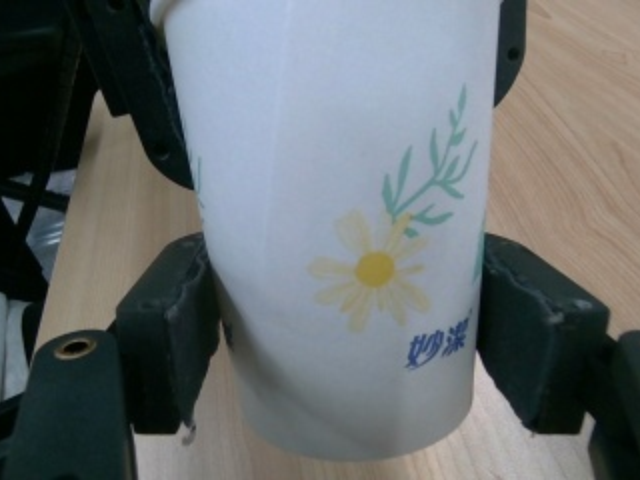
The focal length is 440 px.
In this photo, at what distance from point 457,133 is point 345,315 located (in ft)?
0.106

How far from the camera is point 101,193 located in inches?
12.47

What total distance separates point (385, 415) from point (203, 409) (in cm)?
13.5

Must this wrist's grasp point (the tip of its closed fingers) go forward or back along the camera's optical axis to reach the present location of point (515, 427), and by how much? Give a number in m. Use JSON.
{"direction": "forward", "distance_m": 0.058}

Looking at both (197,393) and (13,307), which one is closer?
(197,393)

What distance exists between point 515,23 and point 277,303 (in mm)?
85

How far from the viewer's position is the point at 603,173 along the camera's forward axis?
0.246m

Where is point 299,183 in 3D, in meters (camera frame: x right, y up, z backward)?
(-0.003, 0.008, -0.062)

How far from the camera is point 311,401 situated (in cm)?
8.7

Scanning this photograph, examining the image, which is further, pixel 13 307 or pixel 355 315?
pixel 13 307

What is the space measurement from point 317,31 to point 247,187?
24 mm

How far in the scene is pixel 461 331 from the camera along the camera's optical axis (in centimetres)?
7.7

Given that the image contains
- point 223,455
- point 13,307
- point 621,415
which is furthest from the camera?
point 13,307

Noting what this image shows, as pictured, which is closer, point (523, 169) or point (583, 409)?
point (583, 409)

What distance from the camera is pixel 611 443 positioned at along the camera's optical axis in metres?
0.063

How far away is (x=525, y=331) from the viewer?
7.3cm

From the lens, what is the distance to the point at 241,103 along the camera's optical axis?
6.1 cm

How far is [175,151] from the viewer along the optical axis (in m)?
0.090

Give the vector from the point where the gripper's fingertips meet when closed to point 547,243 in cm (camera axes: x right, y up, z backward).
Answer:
(10.9, 0.7, -10.9)

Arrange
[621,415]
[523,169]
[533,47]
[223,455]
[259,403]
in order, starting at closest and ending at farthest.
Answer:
[621,415], [259,403], [223,455], [523,169], [533,47]

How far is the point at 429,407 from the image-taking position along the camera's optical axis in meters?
0.090

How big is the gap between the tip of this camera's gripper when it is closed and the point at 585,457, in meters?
0.126

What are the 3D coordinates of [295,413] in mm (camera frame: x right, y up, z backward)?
(-5, -36, -90)

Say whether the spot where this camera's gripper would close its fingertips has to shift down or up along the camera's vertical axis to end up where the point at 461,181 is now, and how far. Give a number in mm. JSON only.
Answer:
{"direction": "up", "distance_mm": 17}

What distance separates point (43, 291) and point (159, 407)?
1.248ft

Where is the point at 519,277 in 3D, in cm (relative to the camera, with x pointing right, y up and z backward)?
(3.4, -0.6, -7.6)
